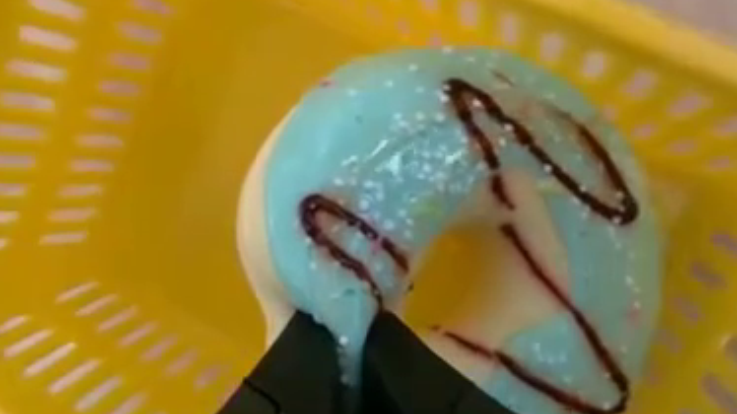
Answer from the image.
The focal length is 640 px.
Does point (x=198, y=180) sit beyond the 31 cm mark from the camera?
no
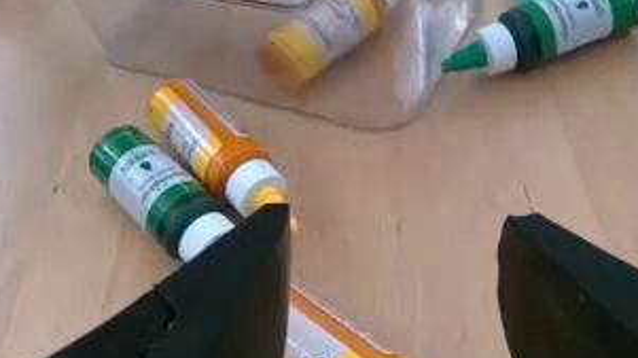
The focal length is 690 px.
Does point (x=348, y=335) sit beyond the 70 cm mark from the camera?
no
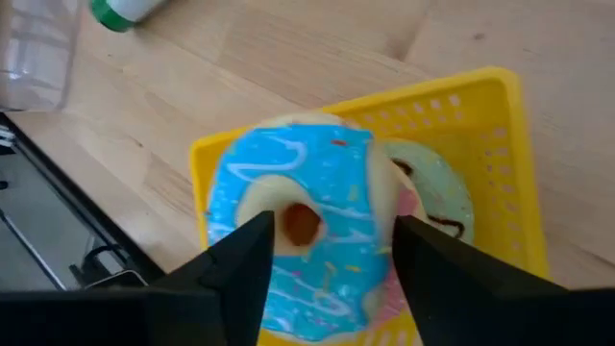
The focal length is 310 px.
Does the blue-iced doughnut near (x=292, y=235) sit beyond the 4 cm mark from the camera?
yes
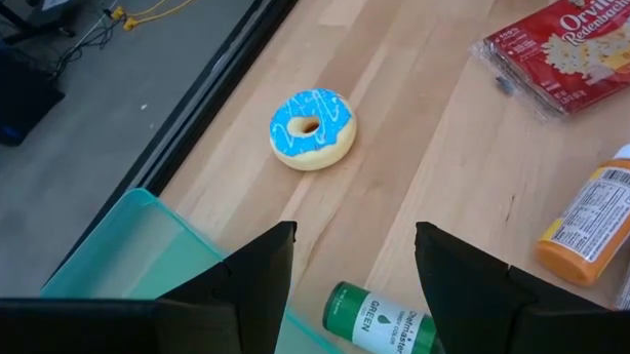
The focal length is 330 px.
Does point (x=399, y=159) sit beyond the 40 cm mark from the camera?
no
